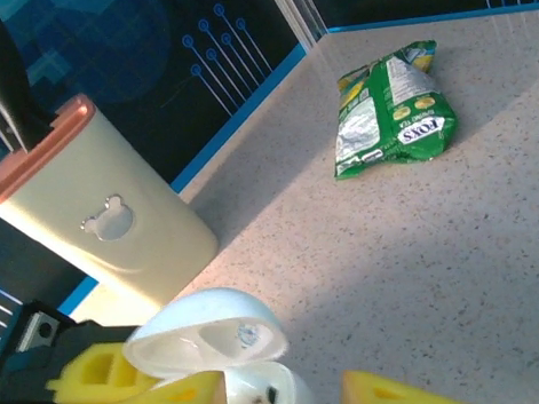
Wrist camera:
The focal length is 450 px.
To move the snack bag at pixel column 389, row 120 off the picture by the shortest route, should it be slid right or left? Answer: Right.
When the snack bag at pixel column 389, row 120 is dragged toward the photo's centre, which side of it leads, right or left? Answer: Left.
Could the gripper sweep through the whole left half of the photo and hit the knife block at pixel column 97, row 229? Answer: Yes.
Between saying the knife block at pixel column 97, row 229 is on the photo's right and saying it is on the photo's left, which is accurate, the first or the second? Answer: The second.
